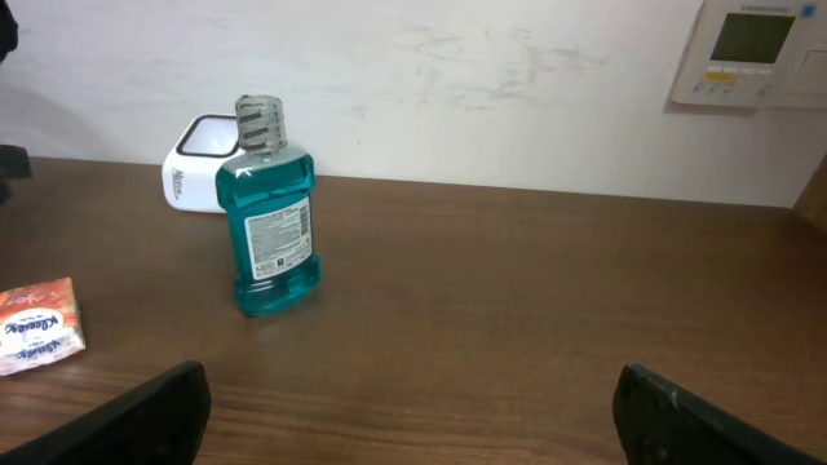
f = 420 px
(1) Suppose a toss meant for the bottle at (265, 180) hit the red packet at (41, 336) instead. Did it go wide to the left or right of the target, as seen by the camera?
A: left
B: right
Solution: A
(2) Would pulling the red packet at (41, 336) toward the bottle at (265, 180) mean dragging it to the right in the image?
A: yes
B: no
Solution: A
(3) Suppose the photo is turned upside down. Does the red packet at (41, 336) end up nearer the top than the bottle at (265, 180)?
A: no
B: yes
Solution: B
